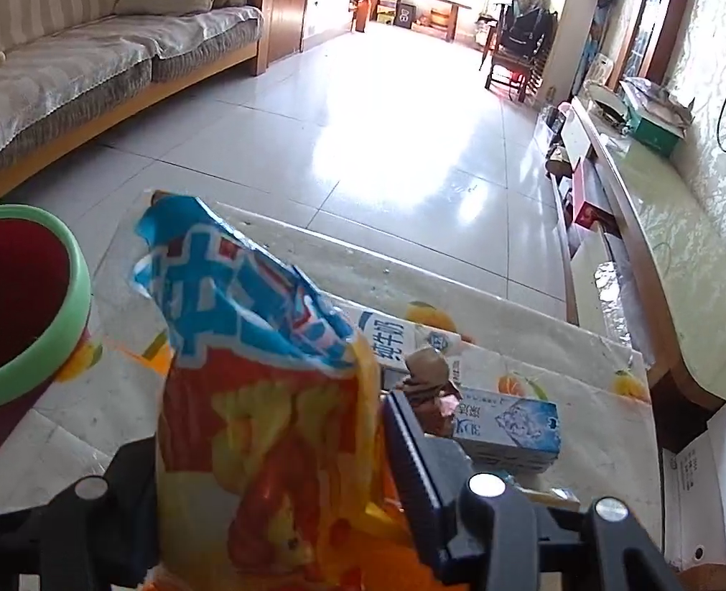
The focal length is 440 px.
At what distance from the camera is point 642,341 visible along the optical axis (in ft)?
2.415

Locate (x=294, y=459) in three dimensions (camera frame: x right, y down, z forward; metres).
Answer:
(-0.013, 0.032, 0.083)

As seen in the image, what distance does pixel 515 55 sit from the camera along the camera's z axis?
2.592 m

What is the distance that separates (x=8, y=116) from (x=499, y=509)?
118.3cm

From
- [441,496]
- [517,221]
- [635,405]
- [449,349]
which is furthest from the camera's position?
[517,221]

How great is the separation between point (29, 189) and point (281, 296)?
4.733 ft

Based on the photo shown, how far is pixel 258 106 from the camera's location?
1.756 m

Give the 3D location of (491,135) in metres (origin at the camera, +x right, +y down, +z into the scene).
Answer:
(0.675, -0.797, 2.084)

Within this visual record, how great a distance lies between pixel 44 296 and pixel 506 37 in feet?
10.062

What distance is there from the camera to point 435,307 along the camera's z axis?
427 mm

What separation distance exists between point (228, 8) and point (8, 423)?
1.983m

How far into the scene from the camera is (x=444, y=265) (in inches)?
48.07

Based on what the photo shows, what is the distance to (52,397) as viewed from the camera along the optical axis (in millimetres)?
263

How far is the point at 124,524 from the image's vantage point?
63mm

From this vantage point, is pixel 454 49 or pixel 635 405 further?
pixel 454 49

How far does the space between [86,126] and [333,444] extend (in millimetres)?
1376

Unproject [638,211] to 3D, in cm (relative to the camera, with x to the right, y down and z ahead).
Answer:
(64.7, -18.5, 86.9)

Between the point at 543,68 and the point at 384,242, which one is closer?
the point at 384,242

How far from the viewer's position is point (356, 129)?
5.768ft

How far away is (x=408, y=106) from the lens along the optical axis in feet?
6.962

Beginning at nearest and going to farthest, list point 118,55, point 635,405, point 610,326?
point 635,405, point 610,326, point 118,55

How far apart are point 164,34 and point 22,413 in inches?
58.58

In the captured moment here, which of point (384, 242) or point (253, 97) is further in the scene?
point (253, 97)
